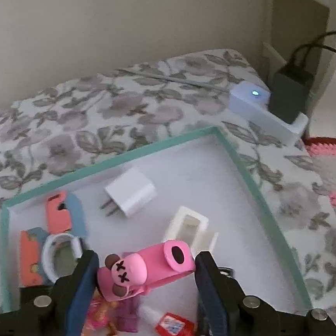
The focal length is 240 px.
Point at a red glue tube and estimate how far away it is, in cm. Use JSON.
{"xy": [178, 333], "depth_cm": 17.7}
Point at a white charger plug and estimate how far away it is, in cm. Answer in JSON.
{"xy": [130, 197], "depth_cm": 24.5}
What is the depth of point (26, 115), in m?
0.414
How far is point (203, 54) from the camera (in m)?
0.408
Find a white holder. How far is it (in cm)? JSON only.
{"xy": [188, 230], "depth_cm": 21.8}
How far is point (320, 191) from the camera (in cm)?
23.4
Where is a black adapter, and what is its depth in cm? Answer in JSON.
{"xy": [289, 93], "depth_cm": 22.2}
